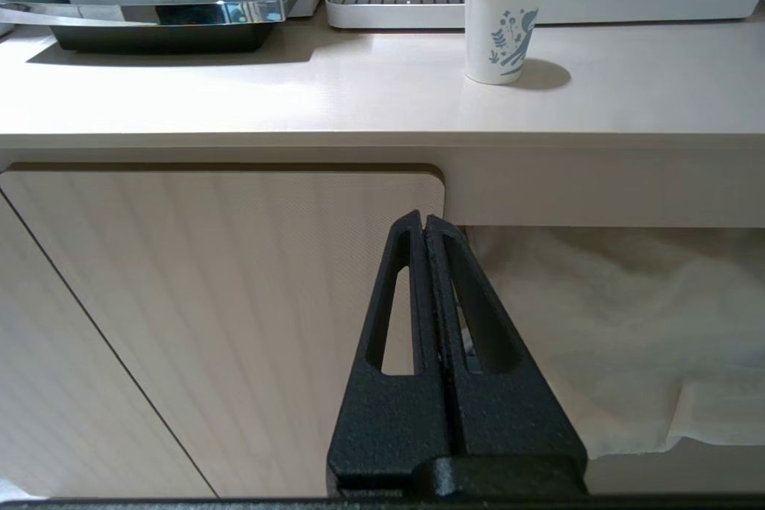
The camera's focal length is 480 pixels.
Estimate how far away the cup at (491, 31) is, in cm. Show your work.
Physical size ≈ 5.7 cm
Edge pixels: (465, 31), (532, 31)
Size in pixels = 532 − 465 = 67 px
Distance = focal length × physical size / size in pixels = 480 × 5.7 / 67 = 40.8 cm
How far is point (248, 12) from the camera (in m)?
0.462
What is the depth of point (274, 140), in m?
0.400
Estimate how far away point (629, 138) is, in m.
0.387
